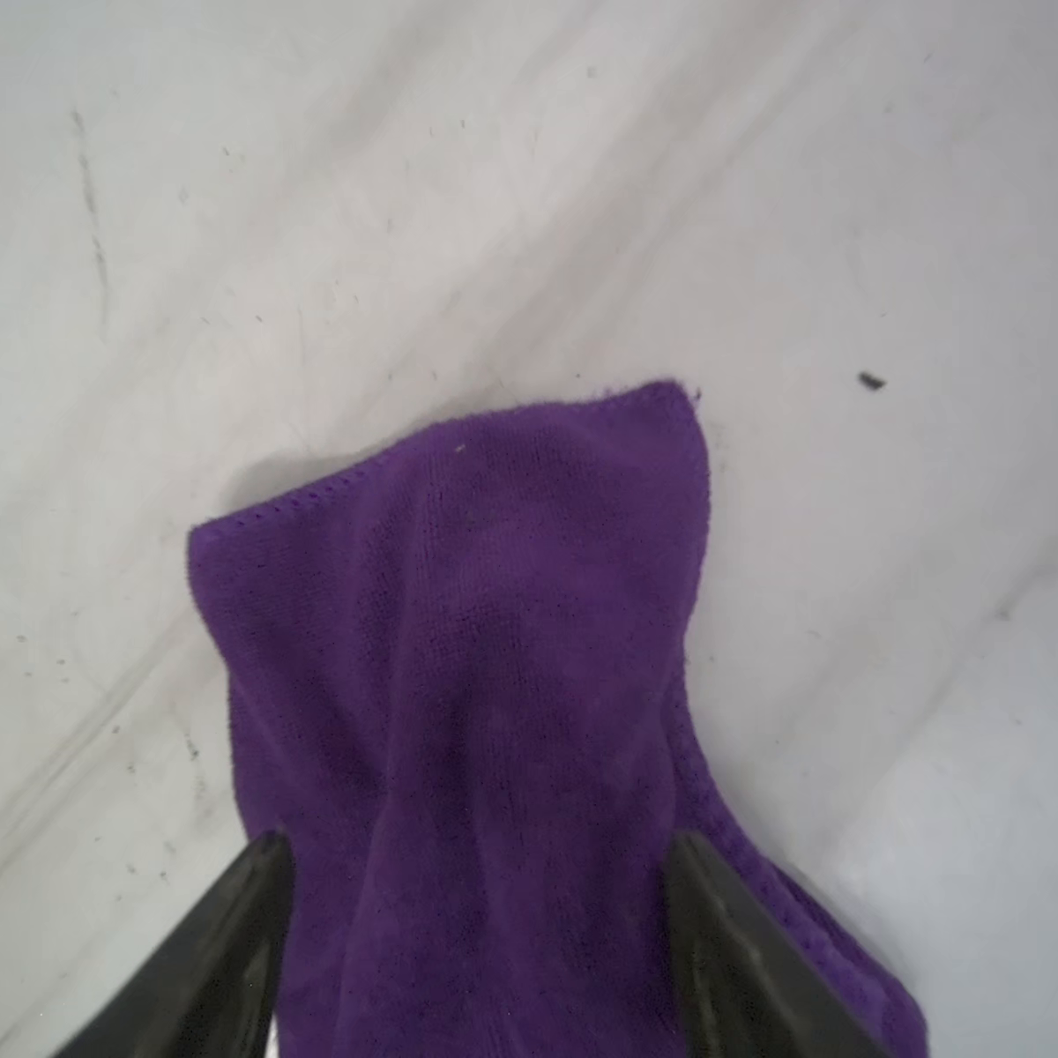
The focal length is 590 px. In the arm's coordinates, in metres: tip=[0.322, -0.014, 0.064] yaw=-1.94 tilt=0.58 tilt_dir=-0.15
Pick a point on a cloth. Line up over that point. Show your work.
Cloth: pixel (478, 687)
Going straight down, the gripper lands at: (511, 777)
Error right in the picture: about -0.002 m
Error up in the picture: about 0.025 m
Picture right, in the arm's axes = (cos(yaw), sin(yaw)) = (cos(-1.94), sin(-1.94)) = (-0.361, -0.933)
Picture up, in the arm's axes = (-sin(yaw), cos(yaw)) = (0.933, -0.361)
Move = error right * picture right + error up * picture up = -0.002 * (-0.361, -0.933) + 0.025 * (0.933, -0.361) = (0.024, -0.007) m
Target = tip + move = (0.322, -0.014) + (0.024, -0.007) = (0.346, -0.021) m
Distance to move = sqrt(0.024^2 + (-0.007)^2) = 0.025 m
Lined up before the move (within 0.02 m)? 0.025 >= 0.02, so no
